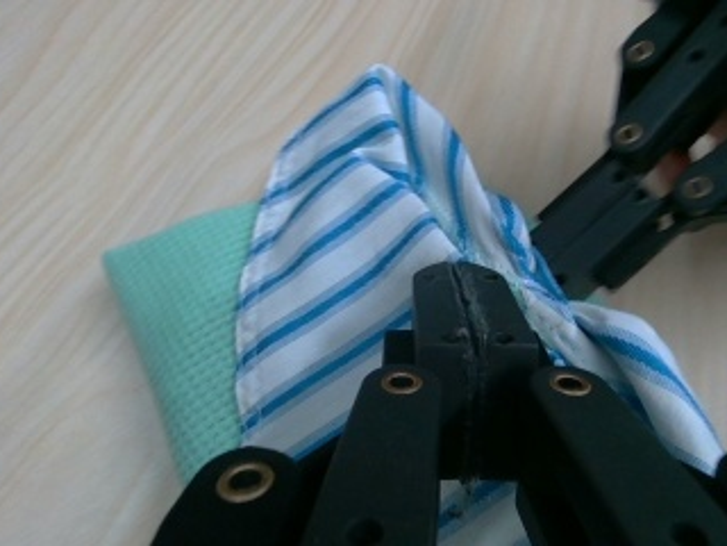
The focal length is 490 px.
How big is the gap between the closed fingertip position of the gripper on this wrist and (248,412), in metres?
0.06

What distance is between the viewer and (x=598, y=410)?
6.2 cm

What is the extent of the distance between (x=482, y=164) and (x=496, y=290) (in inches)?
5.36

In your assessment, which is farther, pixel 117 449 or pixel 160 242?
pixel 160 242

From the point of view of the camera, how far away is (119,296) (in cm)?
16.1

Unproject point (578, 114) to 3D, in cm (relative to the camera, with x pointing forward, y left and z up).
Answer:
(23.4, -10.6, 7.8)

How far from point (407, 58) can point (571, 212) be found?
0.519ft

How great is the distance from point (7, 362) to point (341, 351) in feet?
0.33

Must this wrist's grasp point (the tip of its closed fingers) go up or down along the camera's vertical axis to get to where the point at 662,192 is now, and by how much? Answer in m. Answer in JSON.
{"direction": "up", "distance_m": 0.026}

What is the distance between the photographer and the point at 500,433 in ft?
0.25

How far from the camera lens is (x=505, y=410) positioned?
75 millimetres

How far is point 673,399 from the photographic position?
0.274 ft

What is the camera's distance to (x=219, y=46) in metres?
0.23

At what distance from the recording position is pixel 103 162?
0.19 m

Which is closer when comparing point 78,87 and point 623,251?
point 623,251

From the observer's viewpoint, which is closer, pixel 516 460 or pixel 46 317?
pixel 516 460

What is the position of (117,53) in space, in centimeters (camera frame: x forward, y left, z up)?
(22.0, 10.4, 9.4)

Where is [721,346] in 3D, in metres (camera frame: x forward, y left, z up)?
(0.178, -0.139, -0.029)

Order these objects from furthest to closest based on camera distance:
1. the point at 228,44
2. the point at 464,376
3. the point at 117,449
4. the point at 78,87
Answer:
the point at 228,44, the point at 78,87, the point at 117,449, the point at 464,376

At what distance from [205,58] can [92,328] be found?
0.431 ft

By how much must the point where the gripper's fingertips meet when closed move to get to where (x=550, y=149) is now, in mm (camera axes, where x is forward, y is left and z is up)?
(108, -66, 65)

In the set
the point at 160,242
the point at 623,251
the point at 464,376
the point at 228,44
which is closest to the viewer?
the point at 464,376

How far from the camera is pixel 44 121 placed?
0.647ft

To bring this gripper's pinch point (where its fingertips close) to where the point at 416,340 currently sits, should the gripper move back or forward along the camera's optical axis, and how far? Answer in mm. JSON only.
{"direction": "back", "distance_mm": 34}

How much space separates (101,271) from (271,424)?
86mm

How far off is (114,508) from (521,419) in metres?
0.12

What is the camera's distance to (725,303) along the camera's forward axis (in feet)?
0.62
